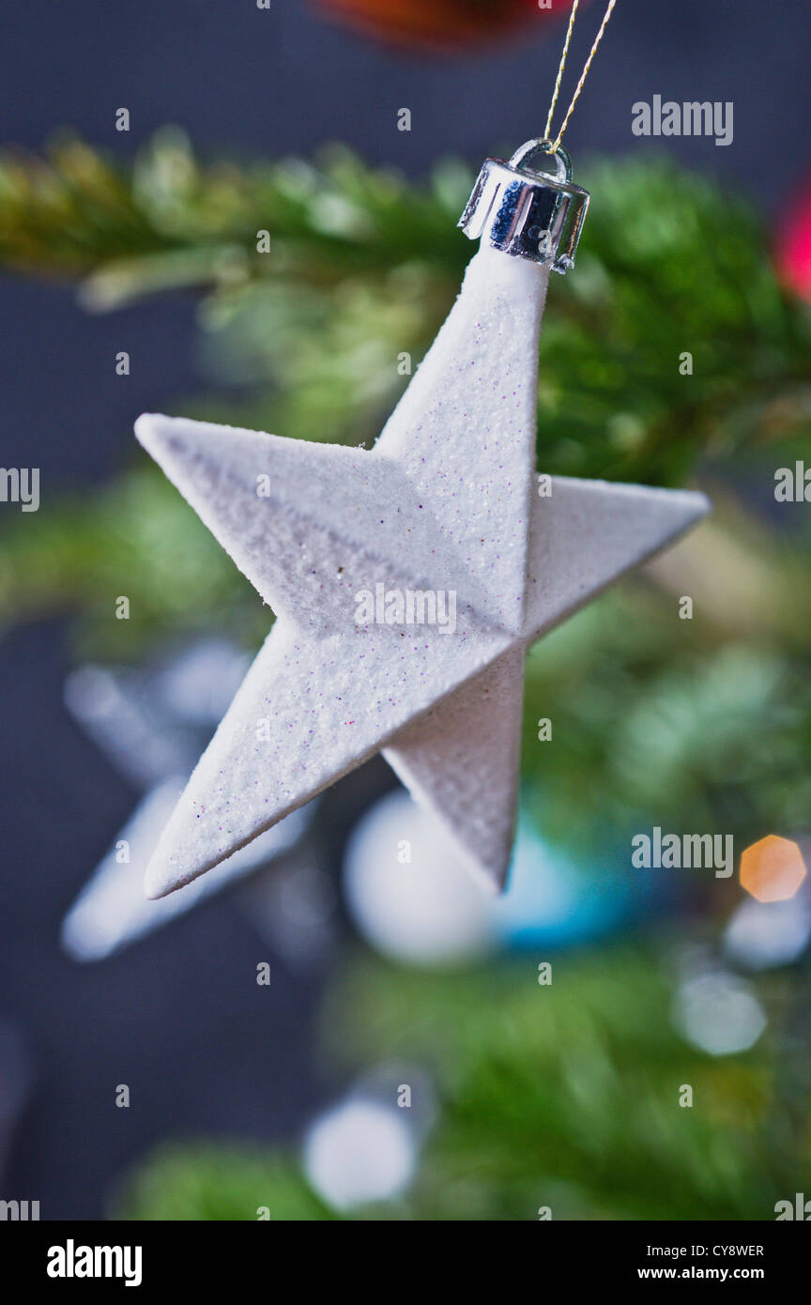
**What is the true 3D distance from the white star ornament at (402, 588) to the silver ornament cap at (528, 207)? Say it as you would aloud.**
four centimetres

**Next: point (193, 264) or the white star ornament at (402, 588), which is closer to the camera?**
the white star ornament at (402, 588)

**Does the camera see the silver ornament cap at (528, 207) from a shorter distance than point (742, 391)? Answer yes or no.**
yes

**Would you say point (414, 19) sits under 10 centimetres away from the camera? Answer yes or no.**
no

